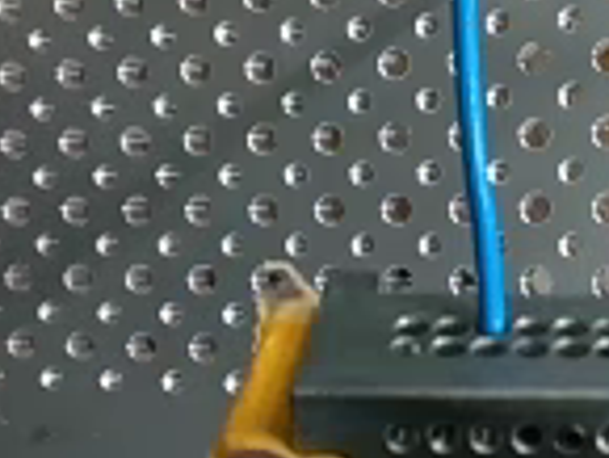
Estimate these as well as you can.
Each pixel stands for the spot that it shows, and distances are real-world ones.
The distance from point column 102, row 409 to point column 602, row 39 is 18cm.
In camera coordinates, point column 102, row 409 has a depth of 39cm.
Looking through the camera, point column 602, row 39 is about 32cm away.
Of point column 606, row 136 and point column 98, row 300, the one in front from the camera's view is point column 606, row 136.
Judging by eye, point column 153, row 346 is 38cm from the camera.
Point column 384, row 186 appears at a camera distance of 35cm.
The vector from point column 606, row 136 to point column 153, row 346 has a length of 15cm.
